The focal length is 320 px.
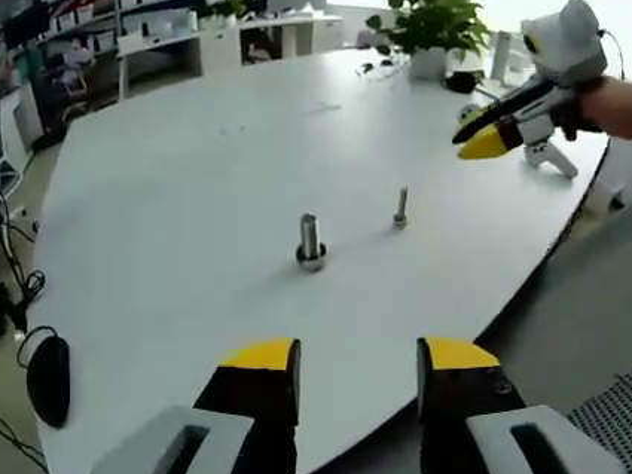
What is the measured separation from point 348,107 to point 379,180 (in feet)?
1.082

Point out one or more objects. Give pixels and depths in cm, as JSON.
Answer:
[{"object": "potted plant", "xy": [436, 18], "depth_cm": 77.0}, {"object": "white table", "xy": [185, 180], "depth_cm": 51.7}, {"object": "small upright bolt", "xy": [400, 208], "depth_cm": 40.6}, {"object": "thick threaded stud", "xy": [310, 239], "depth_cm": 34.6}]

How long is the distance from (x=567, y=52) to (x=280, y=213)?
1.311 ft

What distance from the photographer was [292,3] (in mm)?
3932

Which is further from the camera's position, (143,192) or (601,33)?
(143,192)

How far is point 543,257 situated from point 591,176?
375mm

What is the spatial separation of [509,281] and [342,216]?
24.1cm

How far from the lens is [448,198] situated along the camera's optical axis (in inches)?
18.13

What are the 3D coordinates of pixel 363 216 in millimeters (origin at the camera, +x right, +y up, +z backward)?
(66, 29, -435)

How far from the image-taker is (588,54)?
0.159 meters

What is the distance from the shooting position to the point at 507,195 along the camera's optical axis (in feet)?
1.512

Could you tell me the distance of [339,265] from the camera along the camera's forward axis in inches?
14.74

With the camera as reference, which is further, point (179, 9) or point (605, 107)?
point (179, 9)

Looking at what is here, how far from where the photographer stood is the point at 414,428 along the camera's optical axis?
23.8cm

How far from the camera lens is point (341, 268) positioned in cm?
37.1

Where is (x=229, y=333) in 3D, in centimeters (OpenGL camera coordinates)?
(-9.1, -10.2, -31.1)

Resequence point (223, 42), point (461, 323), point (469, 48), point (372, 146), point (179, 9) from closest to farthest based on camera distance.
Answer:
point (461, 323)
point (372, 146)
point (469, 48)
point (223, 42)
point (179, 9)

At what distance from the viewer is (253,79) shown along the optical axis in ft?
3.140
